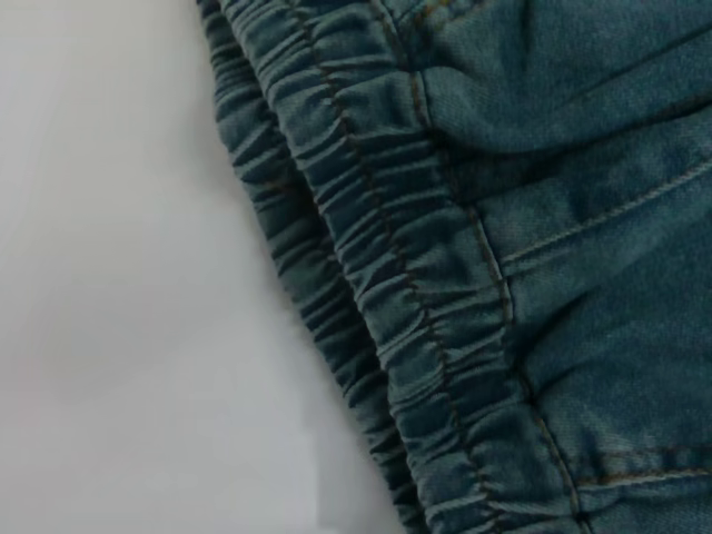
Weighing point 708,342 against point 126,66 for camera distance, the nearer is point 708,342.
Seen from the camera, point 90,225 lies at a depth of 22.5cm.
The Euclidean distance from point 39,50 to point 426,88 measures 13.7cm.
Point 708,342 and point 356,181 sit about 11.1cm from each other.
